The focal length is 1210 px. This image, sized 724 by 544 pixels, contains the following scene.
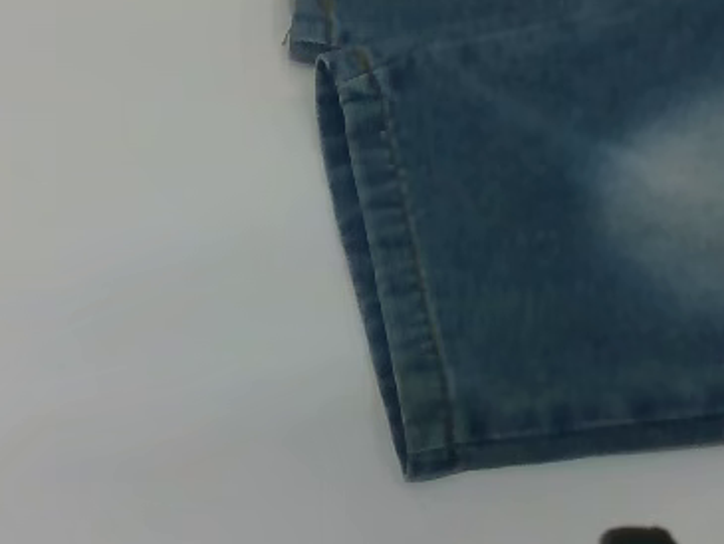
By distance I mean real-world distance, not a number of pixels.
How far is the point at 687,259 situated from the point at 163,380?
19.6cm

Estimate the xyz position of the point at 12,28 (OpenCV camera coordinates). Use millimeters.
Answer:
(-135, -94, 495)

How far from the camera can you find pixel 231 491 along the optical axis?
0.44 metres

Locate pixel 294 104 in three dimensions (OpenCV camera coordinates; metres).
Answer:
(-0.026, -0.065, 0.480)

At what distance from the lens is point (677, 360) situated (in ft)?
1.37

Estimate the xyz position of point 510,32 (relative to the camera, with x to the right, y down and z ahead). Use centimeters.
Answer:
(5.7, -9.1, 46.7)

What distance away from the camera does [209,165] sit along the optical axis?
47.4cm

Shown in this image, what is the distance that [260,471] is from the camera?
44.0cm

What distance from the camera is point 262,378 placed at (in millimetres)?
451

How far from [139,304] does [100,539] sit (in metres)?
0.09

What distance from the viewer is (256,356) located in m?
0.45

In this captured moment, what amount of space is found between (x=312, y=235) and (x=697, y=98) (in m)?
0.15

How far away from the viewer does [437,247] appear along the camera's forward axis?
0.44 m

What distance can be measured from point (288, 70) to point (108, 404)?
0.479ft

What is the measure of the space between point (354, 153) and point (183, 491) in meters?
0.14

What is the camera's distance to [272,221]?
46.7 centimetres

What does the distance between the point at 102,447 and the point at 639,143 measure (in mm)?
225

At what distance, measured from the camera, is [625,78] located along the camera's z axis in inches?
17.92
